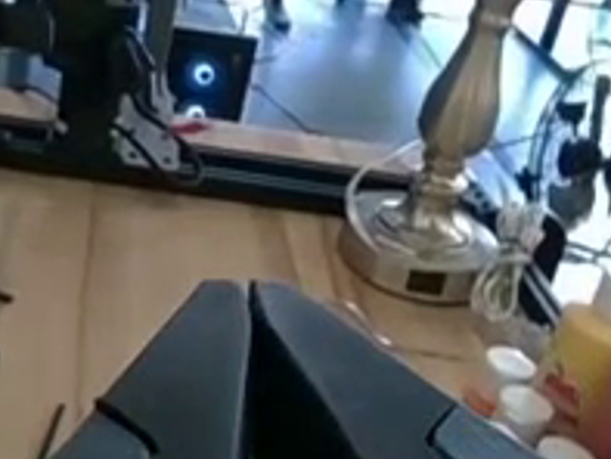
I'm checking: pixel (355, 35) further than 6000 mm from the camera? no
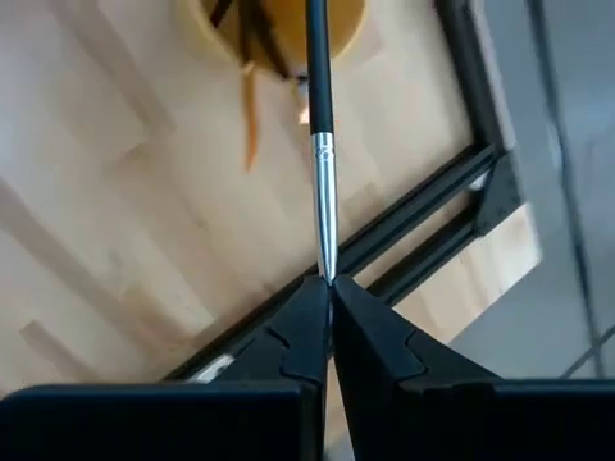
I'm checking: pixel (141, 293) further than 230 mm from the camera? yes
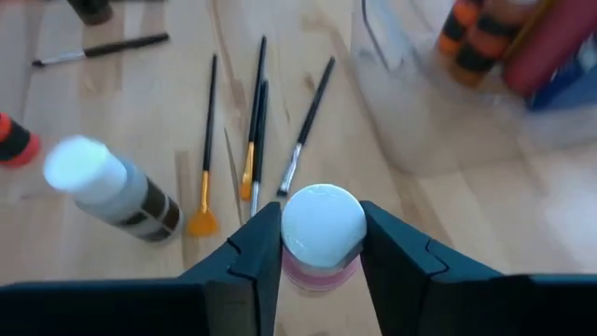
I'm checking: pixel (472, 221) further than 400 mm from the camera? no
